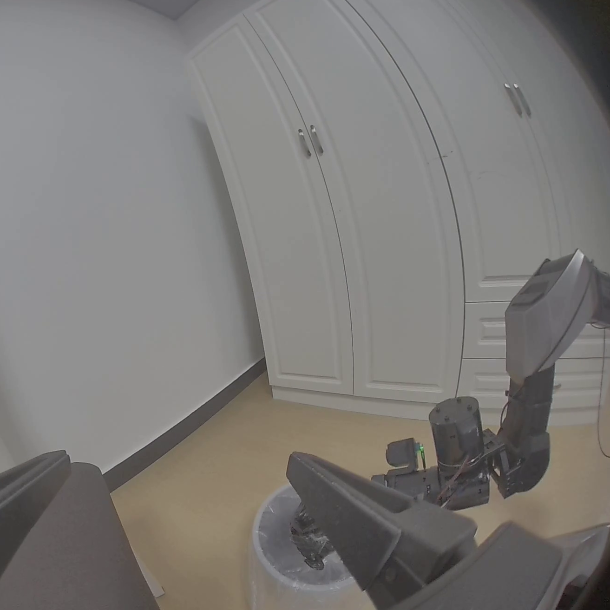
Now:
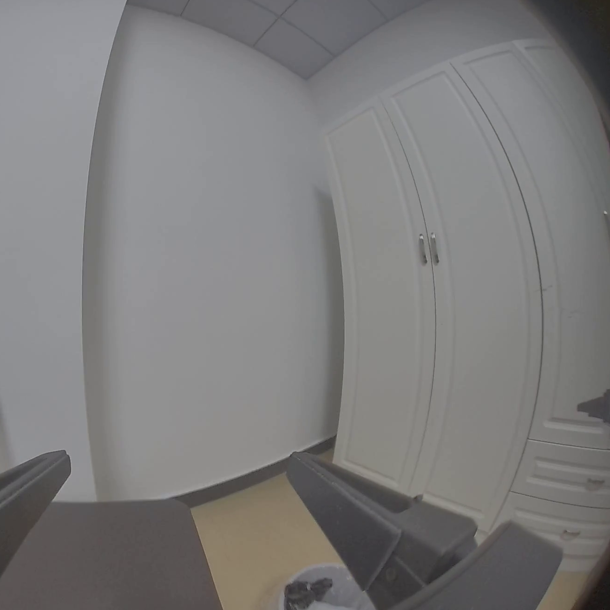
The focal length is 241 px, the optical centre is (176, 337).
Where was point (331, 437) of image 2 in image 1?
[261, 360]
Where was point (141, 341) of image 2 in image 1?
[20, 304]
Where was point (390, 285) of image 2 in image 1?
[278, 187]
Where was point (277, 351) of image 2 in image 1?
[179, 283]
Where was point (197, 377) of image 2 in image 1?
[96, 328]
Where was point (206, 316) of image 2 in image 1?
[88, 260]
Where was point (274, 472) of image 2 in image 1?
[216, 407]
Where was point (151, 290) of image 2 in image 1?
[18, 245]
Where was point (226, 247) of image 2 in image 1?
[95, 185]
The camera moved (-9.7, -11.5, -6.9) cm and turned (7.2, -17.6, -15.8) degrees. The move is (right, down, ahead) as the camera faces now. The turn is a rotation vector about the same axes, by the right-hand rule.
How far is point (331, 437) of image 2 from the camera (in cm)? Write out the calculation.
Same point in image 1: (261, 360)
Lens distortion: too large to triangulate
Estimated depth ≈ 126.6 cm
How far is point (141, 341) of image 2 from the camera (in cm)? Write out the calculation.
Same point in image 1: (20, 304)
Lens distortion: too large to triangulate
Estimated depth ≈ 81.3 cm
